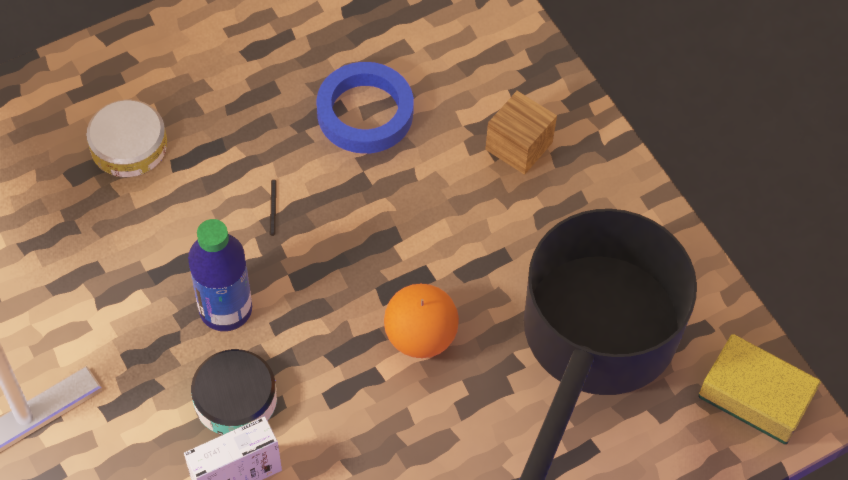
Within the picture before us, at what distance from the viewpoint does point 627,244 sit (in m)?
1.749

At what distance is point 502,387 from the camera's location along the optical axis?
1.704m

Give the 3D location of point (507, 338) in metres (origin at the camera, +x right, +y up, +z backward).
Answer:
(0.088, -0.103, -1.733)

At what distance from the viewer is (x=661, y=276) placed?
175.3 cm

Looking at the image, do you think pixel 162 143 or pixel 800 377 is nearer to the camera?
pixel 800 377

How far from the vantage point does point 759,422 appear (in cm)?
167.1

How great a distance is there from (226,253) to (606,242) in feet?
1.345

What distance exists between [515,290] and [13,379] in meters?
0.529

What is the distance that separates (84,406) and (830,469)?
4.042 ft

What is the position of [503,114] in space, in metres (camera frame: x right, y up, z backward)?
(0.087, 0.137, -1.809)

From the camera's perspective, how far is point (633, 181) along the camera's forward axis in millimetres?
1833

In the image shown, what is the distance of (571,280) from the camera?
5.789 ft

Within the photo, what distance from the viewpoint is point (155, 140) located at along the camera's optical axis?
180.5 centimetres

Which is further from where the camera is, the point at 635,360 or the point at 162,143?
the point at 162,143

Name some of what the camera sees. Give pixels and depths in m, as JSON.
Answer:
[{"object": "box", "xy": [237, 455], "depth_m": 1.580}, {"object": "block", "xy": [520, 132], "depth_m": 1.798}]

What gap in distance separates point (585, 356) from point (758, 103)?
1.276 m

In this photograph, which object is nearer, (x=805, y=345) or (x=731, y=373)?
(x=731, y=373)

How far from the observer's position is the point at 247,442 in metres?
1.587
